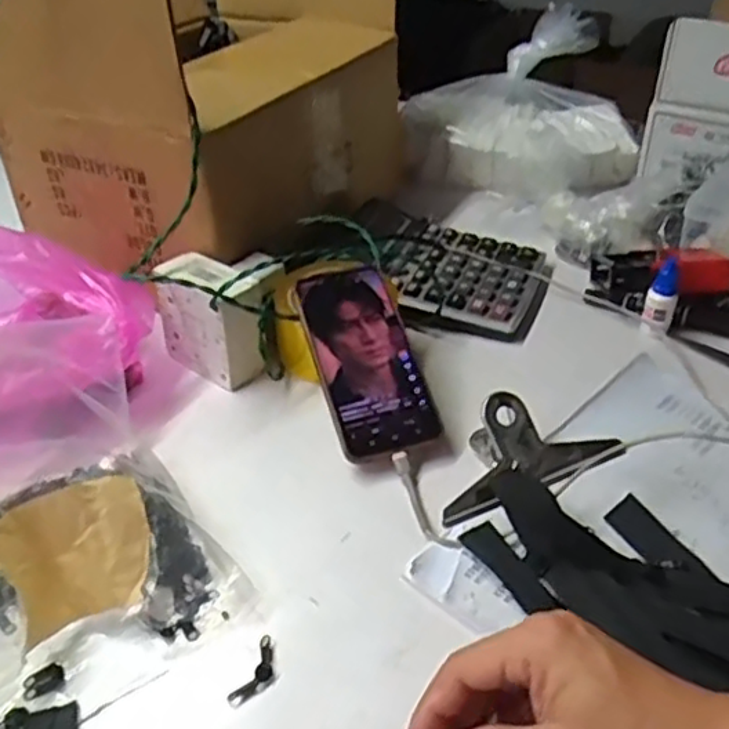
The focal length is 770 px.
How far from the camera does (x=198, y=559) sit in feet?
1.63

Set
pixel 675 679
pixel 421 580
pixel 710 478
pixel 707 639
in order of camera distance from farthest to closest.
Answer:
pixel 710 478 > pixel 421 580 > pixel 707 639 > pixel 675 679

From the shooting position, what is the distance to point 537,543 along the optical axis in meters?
0.48

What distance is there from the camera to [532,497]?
0.51 meters

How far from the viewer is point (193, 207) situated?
2.081 feet

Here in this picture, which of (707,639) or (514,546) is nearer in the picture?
(707,639)

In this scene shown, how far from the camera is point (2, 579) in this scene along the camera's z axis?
1.356ft

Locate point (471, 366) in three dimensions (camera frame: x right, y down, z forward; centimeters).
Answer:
(9.6, 0.2, 69.1)

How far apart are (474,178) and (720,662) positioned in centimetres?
64.7

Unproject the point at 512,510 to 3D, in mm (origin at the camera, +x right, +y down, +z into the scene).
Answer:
(96, 94, 498)

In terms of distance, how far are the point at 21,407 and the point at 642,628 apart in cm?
44.6

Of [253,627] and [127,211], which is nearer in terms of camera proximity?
[253,627]

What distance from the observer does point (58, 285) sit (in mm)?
641

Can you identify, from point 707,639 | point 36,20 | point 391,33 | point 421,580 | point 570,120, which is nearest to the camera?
point 707,639

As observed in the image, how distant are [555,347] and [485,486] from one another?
0.22 meters

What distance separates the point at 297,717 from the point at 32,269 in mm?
449

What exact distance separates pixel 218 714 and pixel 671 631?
0.25 m

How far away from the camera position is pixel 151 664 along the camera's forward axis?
0.44 metres

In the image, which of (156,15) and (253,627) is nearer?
(253,627)

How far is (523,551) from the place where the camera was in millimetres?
483

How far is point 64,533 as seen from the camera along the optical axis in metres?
0.45

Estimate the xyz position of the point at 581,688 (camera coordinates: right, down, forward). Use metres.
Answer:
(0.093, 0.138, 0.329)

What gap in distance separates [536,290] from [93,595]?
0.47 metres
